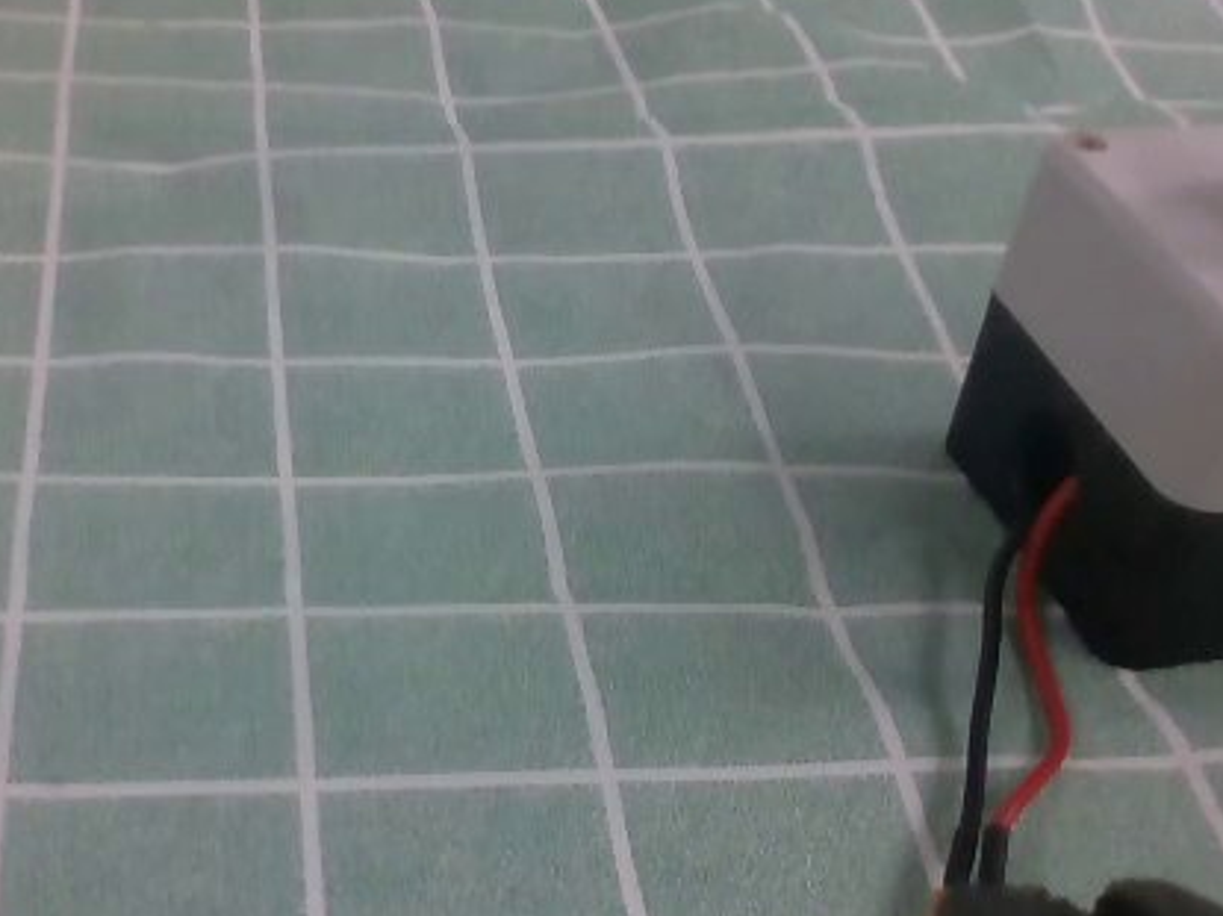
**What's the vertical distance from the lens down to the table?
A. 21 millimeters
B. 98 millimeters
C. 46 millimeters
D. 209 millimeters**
D.

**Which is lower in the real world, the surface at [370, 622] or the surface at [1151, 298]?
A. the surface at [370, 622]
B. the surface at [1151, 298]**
A.

